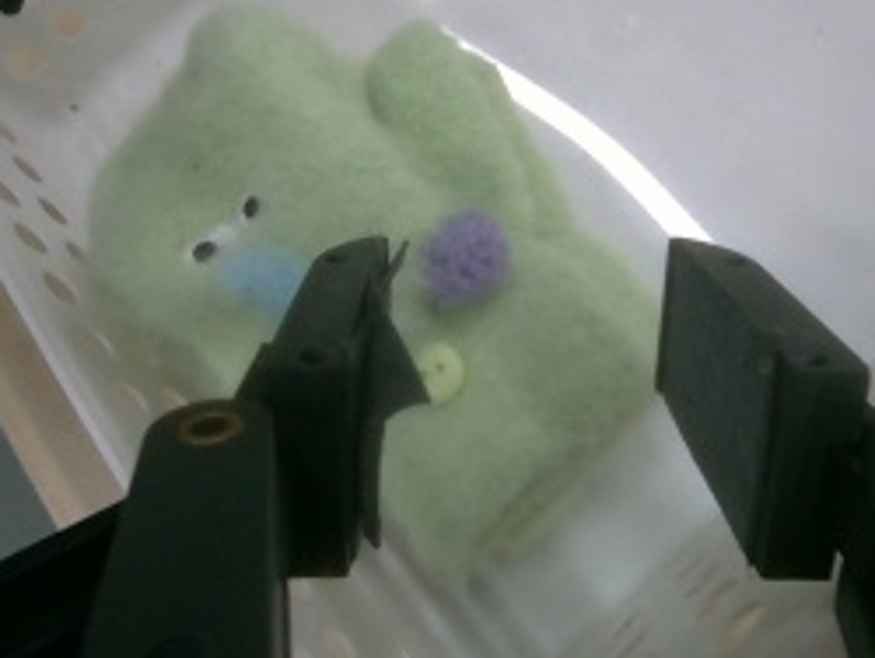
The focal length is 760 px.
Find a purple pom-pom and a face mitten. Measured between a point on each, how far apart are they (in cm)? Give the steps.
Purple pom-pom: at (467, 257), depth: about 13.3 cm
Face mitten: at (302, 148), depth: about 13.9 cm
Offset across the image: about 3.6 cm
Depth offset = 13.9 - 13.3 = 0.6 cm
Distance = sqrt(offset across the image^2 + depth offset^2) = sqrt(3.6^2 + 0.6^2) = 3.6 cm
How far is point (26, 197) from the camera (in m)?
0.184
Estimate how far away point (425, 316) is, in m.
0.138
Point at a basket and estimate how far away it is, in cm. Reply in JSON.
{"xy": [838, 33], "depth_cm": 18.1}
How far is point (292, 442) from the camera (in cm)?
7.0
